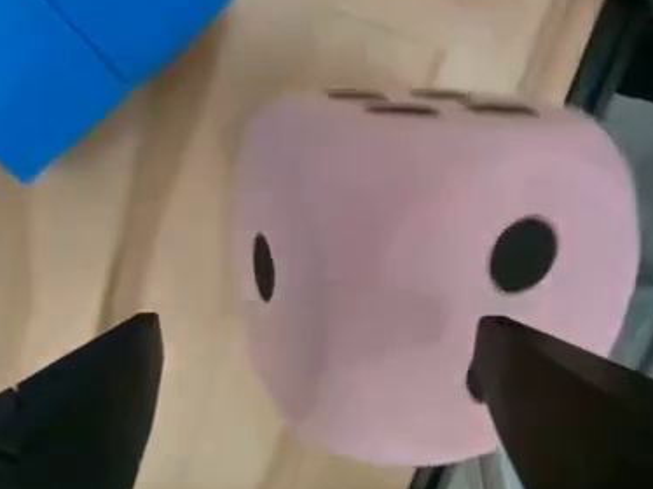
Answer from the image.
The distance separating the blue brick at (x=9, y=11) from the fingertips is 0.093 m.
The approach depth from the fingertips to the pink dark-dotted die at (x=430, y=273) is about 0.011 m.
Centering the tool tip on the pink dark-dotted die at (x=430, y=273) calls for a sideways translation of 0.022 m right.
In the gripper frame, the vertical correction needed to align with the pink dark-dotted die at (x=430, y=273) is 0.010 m up.
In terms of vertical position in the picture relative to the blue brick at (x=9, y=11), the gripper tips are further down.
